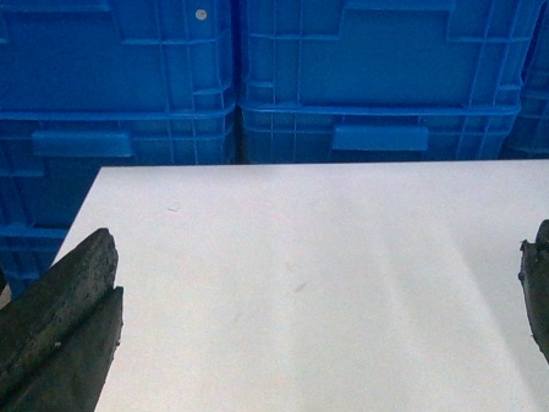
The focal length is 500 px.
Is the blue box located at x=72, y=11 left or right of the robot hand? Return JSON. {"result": "left"}
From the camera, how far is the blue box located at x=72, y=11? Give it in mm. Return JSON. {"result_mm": 457}
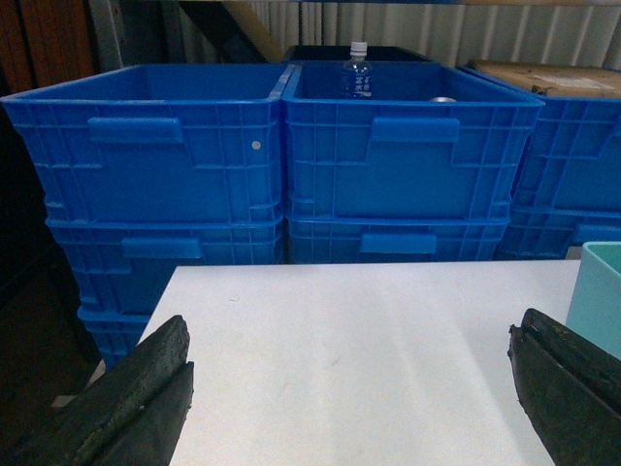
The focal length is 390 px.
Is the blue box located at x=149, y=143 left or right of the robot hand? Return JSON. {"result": "left"}
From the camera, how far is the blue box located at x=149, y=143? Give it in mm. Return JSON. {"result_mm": 457}
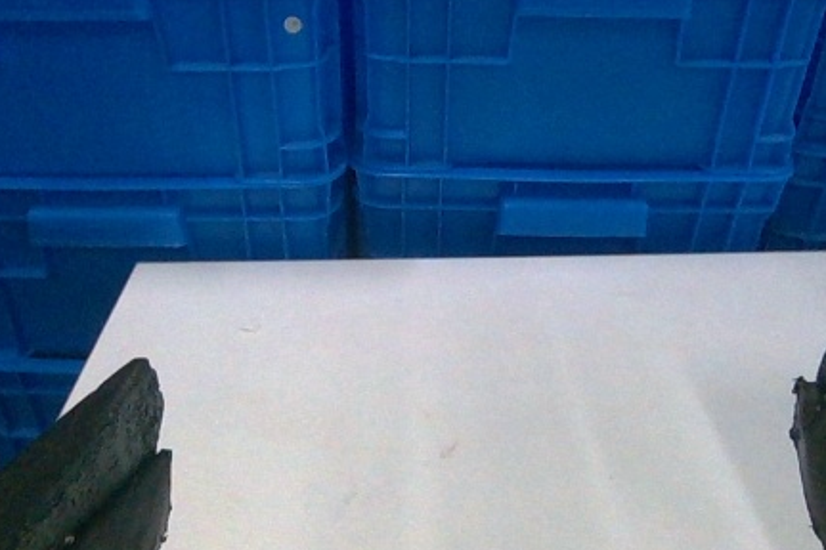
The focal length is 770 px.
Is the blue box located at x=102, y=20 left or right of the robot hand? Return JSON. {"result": "left"}
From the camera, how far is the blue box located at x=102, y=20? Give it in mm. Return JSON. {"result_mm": 455}
